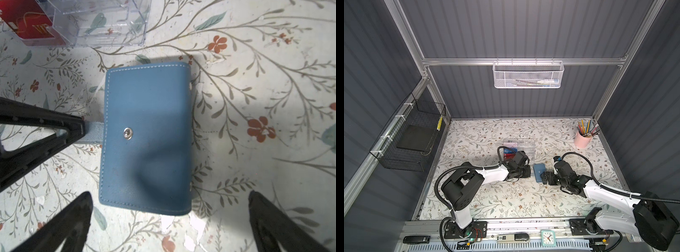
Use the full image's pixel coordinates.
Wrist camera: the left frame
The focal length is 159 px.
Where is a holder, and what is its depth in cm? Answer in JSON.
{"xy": [146, 138], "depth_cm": 11.9}
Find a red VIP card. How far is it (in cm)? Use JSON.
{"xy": [26, 21], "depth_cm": 19.5}
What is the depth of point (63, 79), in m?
0.202
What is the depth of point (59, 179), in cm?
18.2
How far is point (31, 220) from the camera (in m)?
0.188
